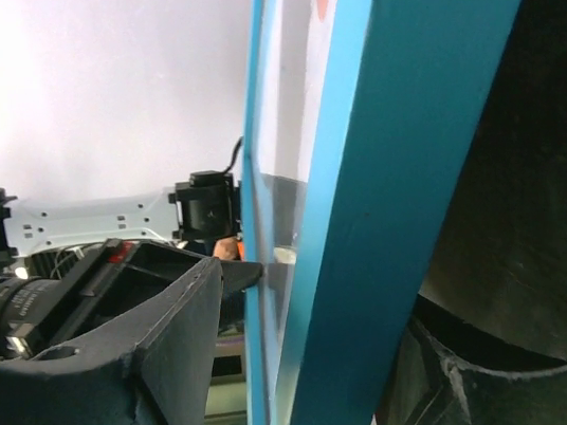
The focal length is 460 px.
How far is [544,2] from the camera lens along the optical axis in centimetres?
11.0

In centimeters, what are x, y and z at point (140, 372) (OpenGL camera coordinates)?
(-2.1, -2.4, -6.9)

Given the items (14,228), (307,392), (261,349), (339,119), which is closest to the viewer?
(339,119)

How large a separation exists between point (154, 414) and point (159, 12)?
2.590ft

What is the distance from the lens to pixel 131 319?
0.094 metres

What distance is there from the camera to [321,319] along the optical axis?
9.0 centimetres

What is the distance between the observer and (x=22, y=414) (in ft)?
0.149

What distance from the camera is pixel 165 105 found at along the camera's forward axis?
0.840m

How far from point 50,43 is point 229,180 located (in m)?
0.427

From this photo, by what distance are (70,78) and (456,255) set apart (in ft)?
2.622

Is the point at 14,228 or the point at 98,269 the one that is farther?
the point at 14,228

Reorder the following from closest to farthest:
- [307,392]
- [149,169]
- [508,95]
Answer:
[307,392] < [508,95] < [149,169]

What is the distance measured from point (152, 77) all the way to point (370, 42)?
2.659 ft

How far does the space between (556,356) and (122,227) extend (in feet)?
1.722

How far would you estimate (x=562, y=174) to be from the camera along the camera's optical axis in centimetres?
10.8

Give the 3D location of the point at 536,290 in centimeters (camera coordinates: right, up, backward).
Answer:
(6.8, -2.1, -12.0)

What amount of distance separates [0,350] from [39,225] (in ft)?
1.061

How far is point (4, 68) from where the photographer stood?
768mm

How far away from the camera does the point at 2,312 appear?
0.844 ft

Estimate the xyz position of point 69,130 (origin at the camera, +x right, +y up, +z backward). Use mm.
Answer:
(-390, 150, -840)

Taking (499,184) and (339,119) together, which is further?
(499,184)

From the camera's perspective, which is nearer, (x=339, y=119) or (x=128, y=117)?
(x=339, y=119)

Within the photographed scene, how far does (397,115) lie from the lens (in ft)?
0.234
